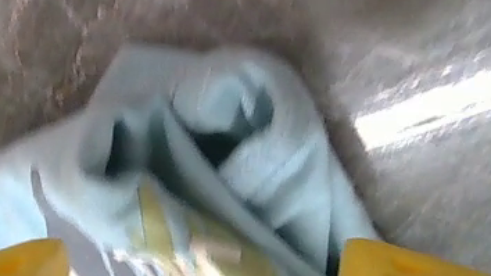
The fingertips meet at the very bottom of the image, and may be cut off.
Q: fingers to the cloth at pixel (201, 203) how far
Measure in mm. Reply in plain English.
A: The cloth lies roughly 22 mm from the fingertips.
